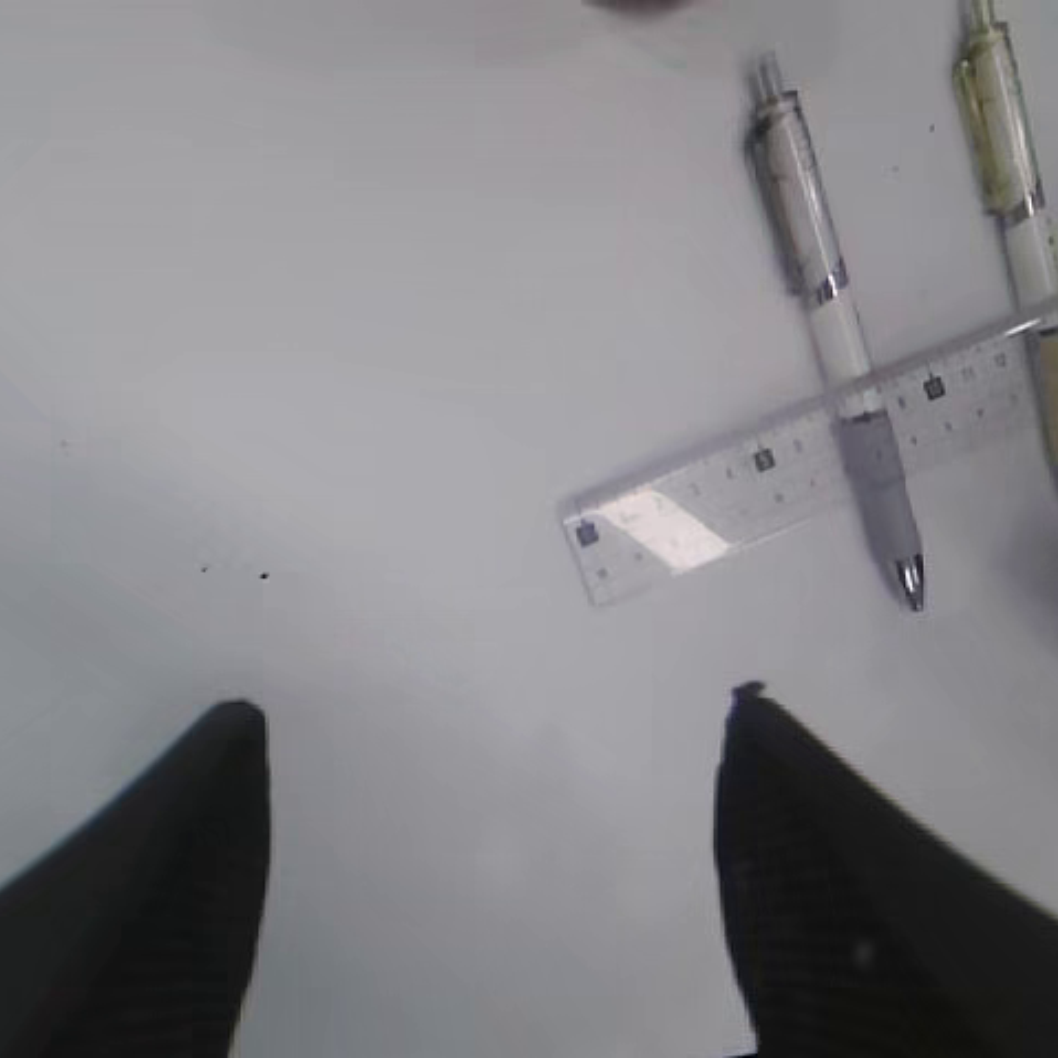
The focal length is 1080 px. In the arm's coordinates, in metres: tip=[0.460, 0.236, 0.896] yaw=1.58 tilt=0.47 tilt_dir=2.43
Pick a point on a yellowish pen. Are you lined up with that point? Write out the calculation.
Yellowish pen: at (1032, 244)
Going straight down, the gripper lands at: (304, 621)
Error right in the image: about 0.195 m
Error up in the image: about 0.096 m
Image right, in the arm's axes = (cos(yaw), sin(yaw)) = (cos(1.58), sin(1.58)) = (-0.009, 1.000)
Image up, in the arm's axes = (-sin(yaw), cos(yaw)) = (-1.000, -0.009)
Move = error right * image right + error up * image up = 0.195 * (-0.009, 1.000) + 0.096 * (-1.000, -0.009) = (-0.098, 0.194) m
Goal = tip + move = (0.460, 0.236) + (-0.098, 0.194) = (0.362, 0.430) m
Length of the move = sqrt((-0.098)^2 + 0.194^2) = 0.217 m
Lined up (within 0.02 m)? 0.217 >= 0.02, so no
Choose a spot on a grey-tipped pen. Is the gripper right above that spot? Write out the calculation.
Grey-tipped pen: at (833, 330)
Going straight down, the gripper lands at: (304, 621)
Error right in the image: about 0.134 m
Error up in the image: about 0.071 m
Image right, in the arm's axes = (cos(yaw), sin(yaw)) = (cos(1.58), sin(1.58)) = (-0.009, 1.000)
Image up, in the arm's axes = (-sin(yaw), cos(yaw)) = (-1.000, -0.009)
Move = error right * image right + error up * image up = 0.134 * (-0.009, 1.000) + 0.071 * (-1.000, -0.009) = (-0.072, 0.133) m
Goal = tip + move = (0.460, 0.236) + (-0.072, 0.133) = (0.388, 0.369) m
Length of the move = sqrt((-0.072)^2 + 0.133^2) = 0.151 m
Lined up (within 0.02 m)? 0.151 >= 0.02, so no
